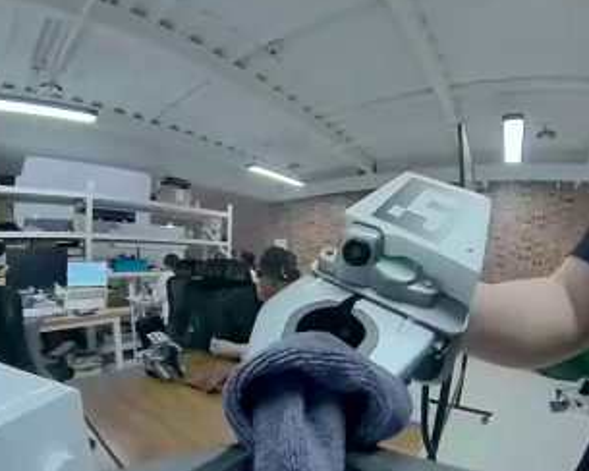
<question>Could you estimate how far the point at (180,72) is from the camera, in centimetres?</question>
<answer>258</answer>
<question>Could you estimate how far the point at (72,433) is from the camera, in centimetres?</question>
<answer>20</answer>
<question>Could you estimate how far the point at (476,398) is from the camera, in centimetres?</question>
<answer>223</answer>
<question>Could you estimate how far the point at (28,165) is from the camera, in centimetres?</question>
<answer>294</answer>
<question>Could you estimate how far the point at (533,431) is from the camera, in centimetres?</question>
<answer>161</answer>
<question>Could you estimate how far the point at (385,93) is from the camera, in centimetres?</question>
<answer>289</answer>
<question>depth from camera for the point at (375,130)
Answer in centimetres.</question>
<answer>371</answer>
